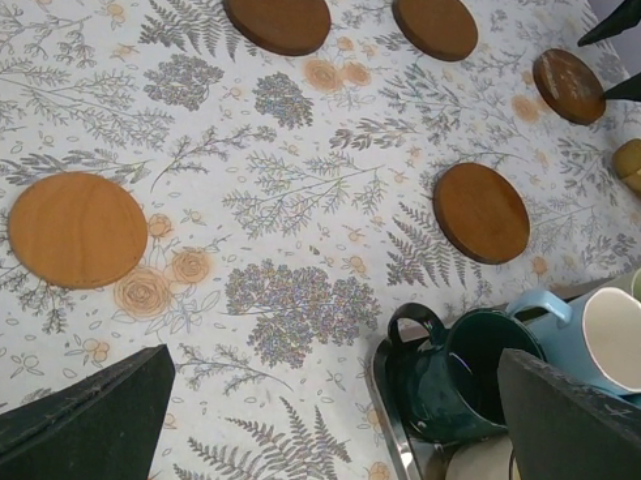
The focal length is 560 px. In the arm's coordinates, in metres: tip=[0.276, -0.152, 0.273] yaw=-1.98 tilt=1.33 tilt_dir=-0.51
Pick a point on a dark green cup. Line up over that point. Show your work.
Dark green cup: pixel (443, 382)
Going straight down, the gripper lands at: (178, 476)
Offset right in the picture ≈ 0.160 m
Offset up in the picture ≈ 0.062 m
Picture right, in the arm's axes = (cos(yaw), sin(yaw)) = (cos(-1.98), sin(-1.98)) = (-0.398, -0.917)
Picture up, in the arm's axes = (-sin(yaw), cos(yaw)) = (0.917, -0.398)
Move = offset right × picture right + offset up × picture up = 0.160 × (-0.398, -0.917) + 0.062 × (0.917, -0.398) = (-0.007, -0.171) m
Goal = tip + move = (0.276, -0.152) + (-0.007, -0.171) = (0.269, -0.323) m
Distance to move = √((-0.007)² + (-0.171)²) = 0.171 m
Lined up already (within 0.02 m)? 0.171 ≥ 0.02, so no
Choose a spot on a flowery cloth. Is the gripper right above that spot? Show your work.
Flowery cloth: pixel (47, 71)
Going straight down, the gripper lands at: (178, 476)
Offset right in the picture ≈ -0.138 m
Offset up in the picture ≈ 0.294 m
Picture right, in the arm's axes = (cos(yaw), sin(yaw)) = (cos(-1.98), sin(-1.98)) = (-0.398, -0.917)
Picture up, in the arm's axes = (-sin(yaw), cos(yaw)) = (0.917, -0.398)
Move = offset right × picture right + offset up × picture up = -0.138 × (-0.398, -0.917) + 0.294 × (0.917, -0.398) = (0.325, 0.010) m
Goal = tip + move = (0.276, -0.152) + (0.325, 0.010) = (0.601, -0.142) m
Distance to move = √(0.325² + 0.010²) = 0.325 m
Lined up (within 0.02 m)? 0.325 ≥ 0.02, so no
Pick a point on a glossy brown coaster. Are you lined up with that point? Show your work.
Glossy brown coaster: pixel (75, 221)
Going straight down, the gripper lands at: (178, 476)
Offset right in the picture ≈ -0.094 m
Offset up in the picture ≈ 0.166 m
Picture right, in the arm's axes = (cos(yaw), sin(yaw)) = (cos(-1.98), sin(-1.98)) = (-0.398, -0.917)
Picture up, in the arm's axes = (-sin(yaw), cos(yaw)) = (0.917, -0.398)
Move = offset right × picture right + offset up × picture up = -0.094 × (-0.398, -0.917) + 0.166 × (0.917, -0.398) = (0.190, 0.020) m
Goal = tip + move = (0.276, -0.152) + (0.190, 0.020) = (0.466, -0.132) m
Distance to move = √(0.190² + 0.020²) = 0.191 m
Lined up (within 0.02 m)? 0.191 ≥ 0.02, so no
